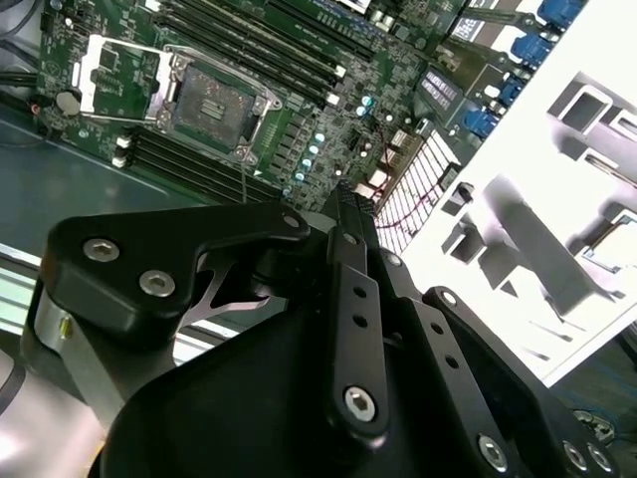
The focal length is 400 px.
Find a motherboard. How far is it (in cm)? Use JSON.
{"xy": [224, 100], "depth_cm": 33.0}
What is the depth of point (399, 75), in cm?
31.7
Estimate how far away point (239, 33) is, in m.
0.304
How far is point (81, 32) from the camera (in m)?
0.307
